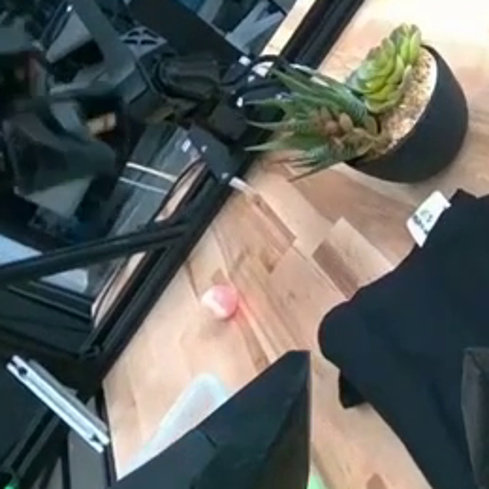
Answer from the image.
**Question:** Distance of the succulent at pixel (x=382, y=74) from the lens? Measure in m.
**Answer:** around 0.429 m

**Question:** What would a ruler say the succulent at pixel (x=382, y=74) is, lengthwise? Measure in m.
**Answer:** around 0.062 m

